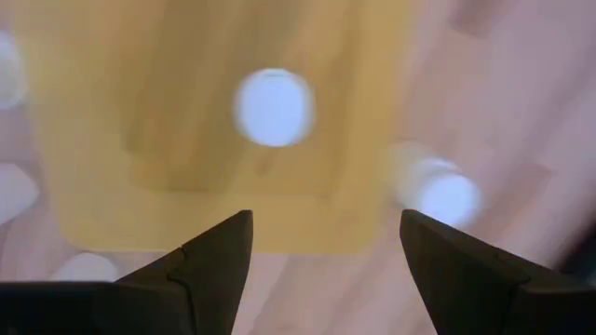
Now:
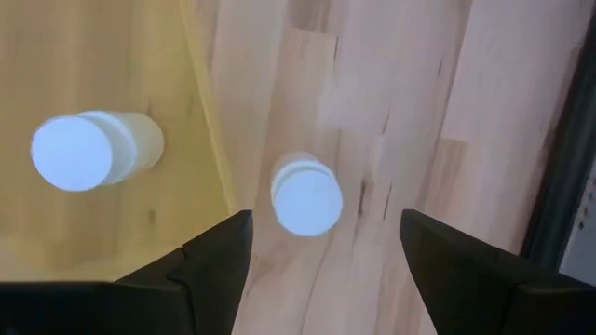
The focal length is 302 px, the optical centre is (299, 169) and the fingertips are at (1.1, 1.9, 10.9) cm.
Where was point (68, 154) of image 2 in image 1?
[267, 113]
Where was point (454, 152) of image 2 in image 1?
[535, 176]
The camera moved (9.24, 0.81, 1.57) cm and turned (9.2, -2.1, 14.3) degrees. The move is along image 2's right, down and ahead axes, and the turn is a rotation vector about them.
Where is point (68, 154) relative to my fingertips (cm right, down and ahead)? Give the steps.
Same point in image 1: (267, 113)
Lens distortion: small
Corrected for the turn = (267, 113) rotated by (-9.2, 2.1, -14.3) degrees = (272, 170)
Disparity in x = 272 - 68 = 204 px
Pixels from centre = 272 - 299 = -27 px
Depth = (focal length × move right - pixels from centre × move ahead) / disparity = (302 × 9.24 - (-27) × 1.57) / 204 = (2790.48 - (-42.39)) / 204 = 2832.87 / 204 = 13.9 cm
Right of the camera ≈ -10.8 cm
Down from the camera ≈ -0.7 cm
Offset = (right, down, depth) - fingertips = (-10.8, -0.7, 13.9) - (1.1, 1.9, 10.9) = (-11.9, -2.6, 3.0) cm
Would closing now pinch that exact spot? no
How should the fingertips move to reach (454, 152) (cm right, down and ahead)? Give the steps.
Same point in image 1: (535, 176)
Lens distortion: small
Corrected for the turn = (535, 176) rotated by (-9.2, 2.1, -14.3) degrees = (554, 163)
Disparity in x = 554 - 454 = 100 px
Pixels from centre = 554 - 299 = 255 px
Depth = (focal length × move right - pixels from centre × move ahead) / disparity = (302 × 9.24 - 255 × 1.57) / 100 = (2790.48 - 400.35) / 100 = 2390.13 / 100 = 23.9 cm
Right of the camera = (x - centre x) × depth / focal length = (454 - 299) × 23.9 / 302 = 12.3 cm
Down from the camera = (y - centre y) × depth / focal length = (152 - 169) × 23.9 / 302 = -1.3 cm
Offset = (right, down, depth) - fingertips = (12.3, -1.3, 23.9) - (1.1, 1.9, 10.9) = (11.2, -3.2, 13.0) cm
Would closing now pinch that exact spot? no
